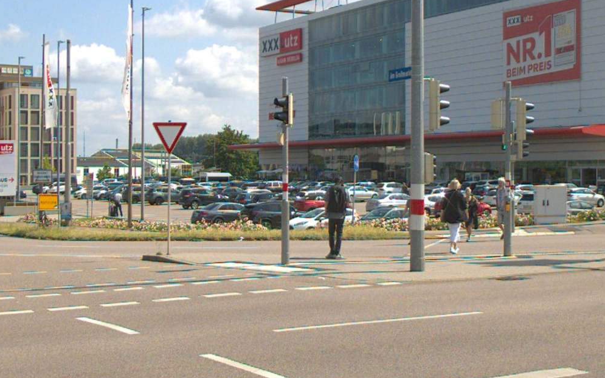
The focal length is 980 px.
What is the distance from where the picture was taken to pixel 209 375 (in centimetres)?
778

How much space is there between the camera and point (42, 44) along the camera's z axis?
60.9 metres

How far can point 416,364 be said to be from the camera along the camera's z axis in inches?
317

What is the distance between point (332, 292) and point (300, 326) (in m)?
3.44

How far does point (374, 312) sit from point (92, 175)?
194ft

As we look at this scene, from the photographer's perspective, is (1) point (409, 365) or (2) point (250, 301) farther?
(2) point (250, 301)

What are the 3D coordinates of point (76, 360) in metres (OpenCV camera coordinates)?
(-1.98, 1.43, 8.56)

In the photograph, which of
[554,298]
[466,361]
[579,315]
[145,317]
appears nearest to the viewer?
[466,361]

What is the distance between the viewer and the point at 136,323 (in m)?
10.9

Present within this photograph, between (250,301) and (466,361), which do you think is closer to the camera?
(466,361)

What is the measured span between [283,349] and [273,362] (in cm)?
63

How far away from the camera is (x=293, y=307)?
11.9 m

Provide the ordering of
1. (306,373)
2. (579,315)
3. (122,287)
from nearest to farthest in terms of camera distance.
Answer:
1. (306,373)
2. (579,315)
3. (122,287)

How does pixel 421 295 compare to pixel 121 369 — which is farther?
pixel 421 295

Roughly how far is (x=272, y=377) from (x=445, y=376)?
1318 mm

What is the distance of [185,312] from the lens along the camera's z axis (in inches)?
465

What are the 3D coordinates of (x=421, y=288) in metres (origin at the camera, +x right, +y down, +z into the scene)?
(1.66, 1.34, 13.92)

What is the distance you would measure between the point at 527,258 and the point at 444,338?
1051 centimetres

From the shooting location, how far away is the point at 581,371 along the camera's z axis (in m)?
7.58

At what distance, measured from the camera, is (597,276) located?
1502 cm

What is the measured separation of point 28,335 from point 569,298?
21.3 feet

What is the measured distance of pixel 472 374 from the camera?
7547 millimetres

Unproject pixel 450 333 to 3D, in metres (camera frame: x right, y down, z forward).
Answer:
(1.42, 1.33, 9.56)
